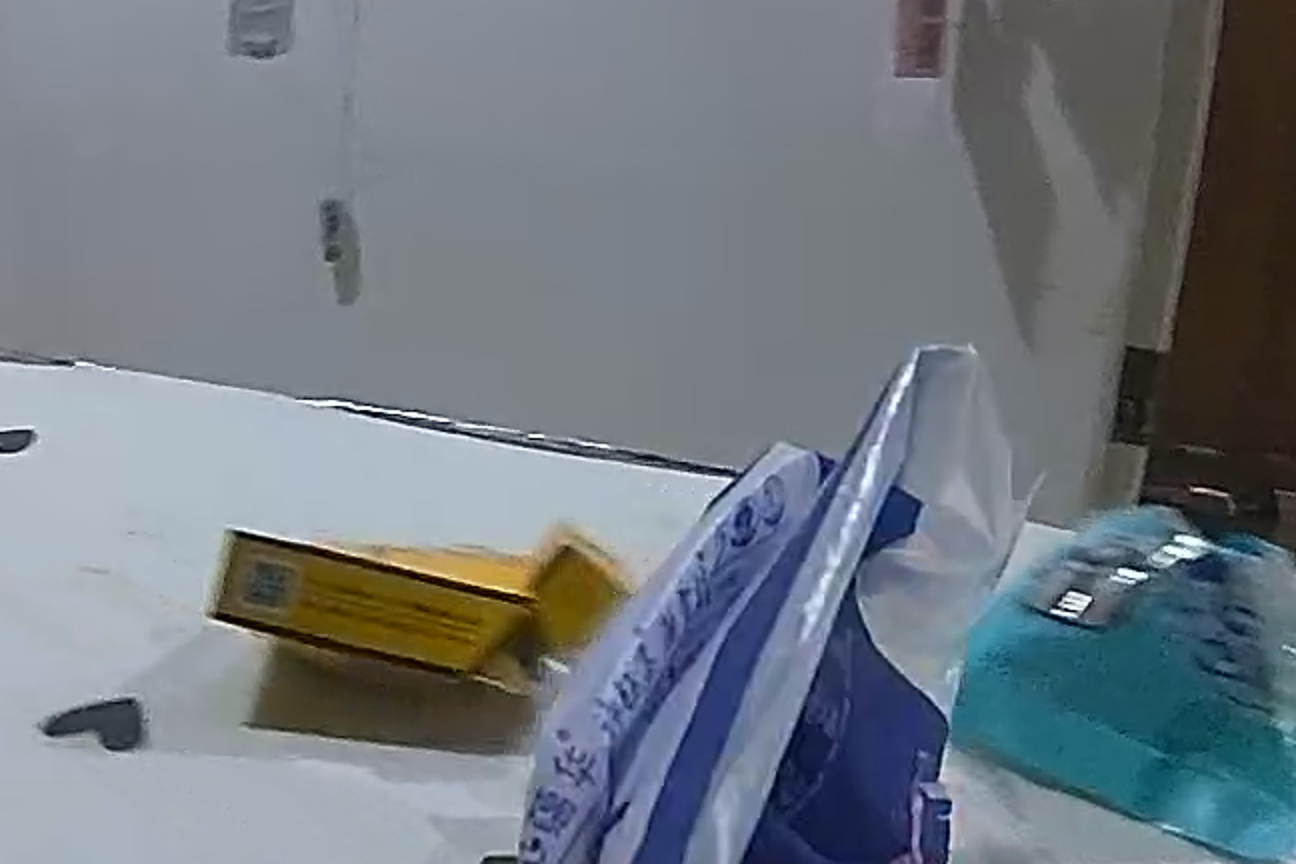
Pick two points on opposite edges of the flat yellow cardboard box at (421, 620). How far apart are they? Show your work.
True size ≈ 2.9 cm
Endpoints: (421, 549), (421, 671)
Size in the image = 671 - 549 = 122 px
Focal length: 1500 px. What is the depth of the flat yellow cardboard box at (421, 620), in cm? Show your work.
Distance = focal length * true size / size in the image = 1500 * 2.9 / 122 = 35.7 cm
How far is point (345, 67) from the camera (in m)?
1.09
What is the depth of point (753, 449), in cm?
110.4
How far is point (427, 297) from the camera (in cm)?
113.4
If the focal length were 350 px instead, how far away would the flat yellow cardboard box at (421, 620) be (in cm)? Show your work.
Distance = focal length * true size / size in the image = 350 * 2.9 / 122 = 8.3 cm
